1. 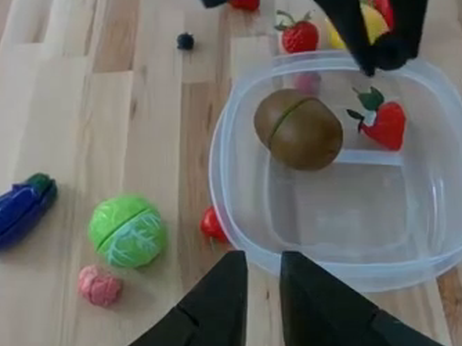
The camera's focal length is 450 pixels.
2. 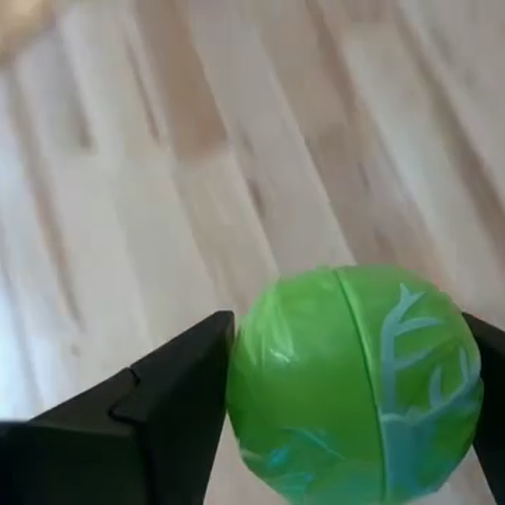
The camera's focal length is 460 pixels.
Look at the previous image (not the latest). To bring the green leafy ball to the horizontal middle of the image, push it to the right.
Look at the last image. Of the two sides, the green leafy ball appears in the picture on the right.
